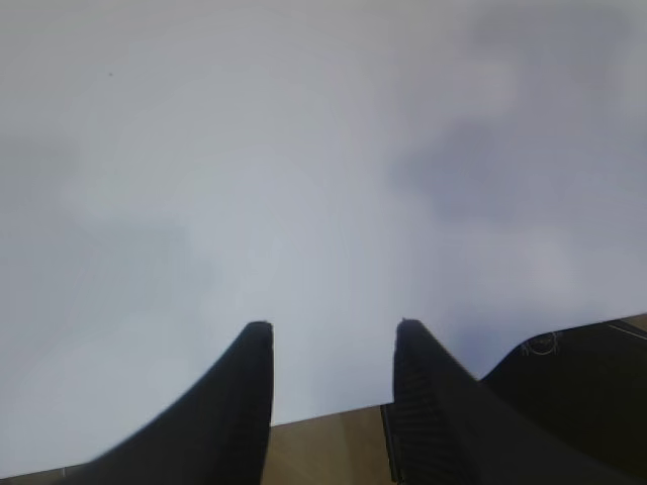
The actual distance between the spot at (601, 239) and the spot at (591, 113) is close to eight centimetres.
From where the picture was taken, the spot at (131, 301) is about thirty-four centimetres away.
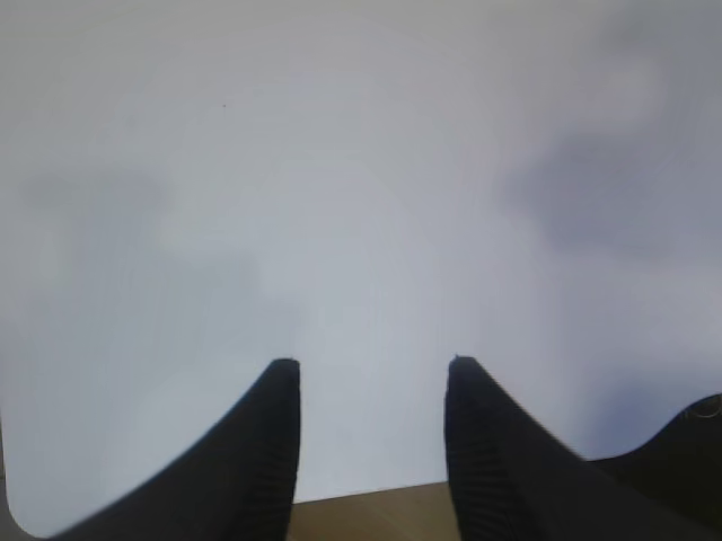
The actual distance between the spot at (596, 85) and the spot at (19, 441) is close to forty-three centimetres.
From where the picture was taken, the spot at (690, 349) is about thirty-one centimetres away.
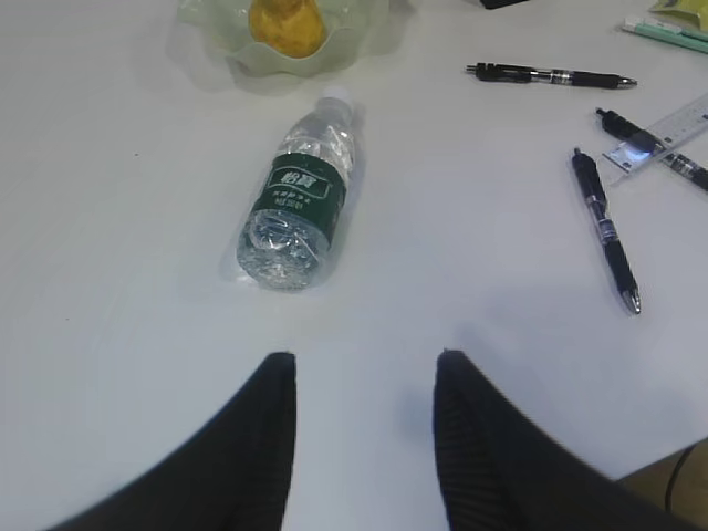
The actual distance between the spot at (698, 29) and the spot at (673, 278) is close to twenty-nine centimetres.
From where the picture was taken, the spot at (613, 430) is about thirty-three centimetres away.
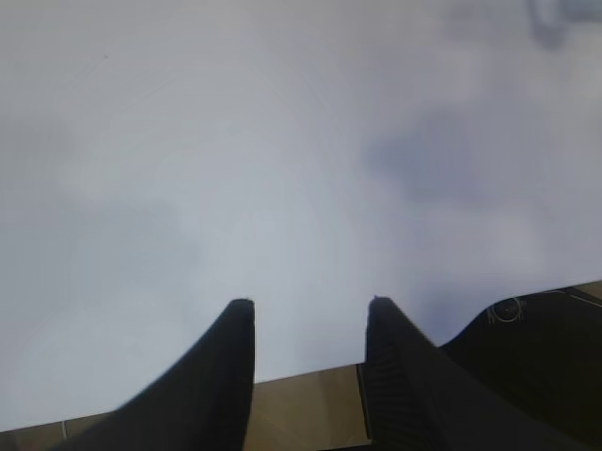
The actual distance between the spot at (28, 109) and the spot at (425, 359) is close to thirty-seven centimetres.
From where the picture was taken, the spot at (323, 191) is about thirty-four centimetres away.
